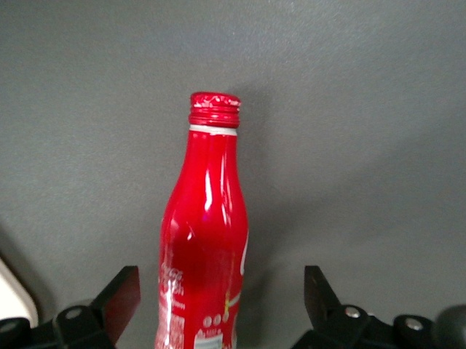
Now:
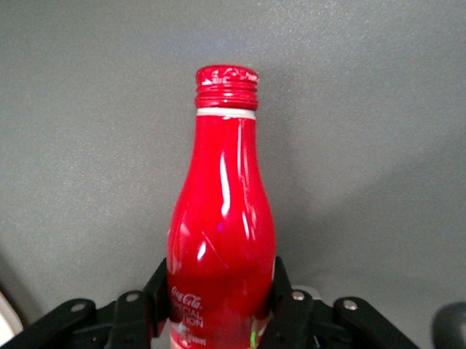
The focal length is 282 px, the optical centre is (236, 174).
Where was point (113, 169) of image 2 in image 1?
[112, 171]
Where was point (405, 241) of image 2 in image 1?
[354, 227]
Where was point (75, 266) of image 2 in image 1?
[80, 253]
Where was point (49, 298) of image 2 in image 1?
[57, 281]
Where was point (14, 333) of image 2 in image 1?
[29, 311]
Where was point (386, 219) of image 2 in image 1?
[339, 209]
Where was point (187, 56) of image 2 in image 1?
[174, 75]
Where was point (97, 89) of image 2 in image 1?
[97, 102]
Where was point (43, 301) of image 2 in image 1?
[52, 284]
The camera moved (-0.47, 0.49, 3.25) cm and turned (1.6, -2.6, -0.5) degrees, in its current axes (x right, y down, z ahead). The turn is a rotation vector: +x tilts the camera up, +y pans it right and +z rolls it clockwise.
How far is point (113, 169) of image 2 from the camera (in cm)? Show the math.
Match in image 1: (112, 171)
Lens distortion: small
Without the rotation = (112, 171) rotated by (-1.6, 2.6, 0.5) degrees = (127, 178)
Shift in x = 127 − 113 = 14 px
Pixels from centre = 127 − 236 = -109 px
Depth = (focal length × move right − pixels from centre × move ahead) ÷ shift = (282 × (-0.47) − (-109) × 3.25) ÷ 14 = (-132.54 − (-354.25)) ÷ 14 = 221.71 ÷ 14 = 15.8 cm
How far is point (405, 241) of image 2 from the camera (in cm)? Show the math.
Match in image 1: (354, 227)
Lens distortion: small
Without the rotation = (354, 227) rotated by (-1.6, 2.6, 0.5) degrees = (370, 237)
Shift in x = 370 − 405 = -35 px
Pixels from centre = 370 − 236 = 134 px
Depth = (focal length × move right − pixels from centre × move ahead) ÷ shift = (282 × (-0.47) − 134 × 3.25) ÷ (-35) = (-132.54 − 435.5) ÷ (-35) = -568.04 ÷ (-35) = 16.2 cm
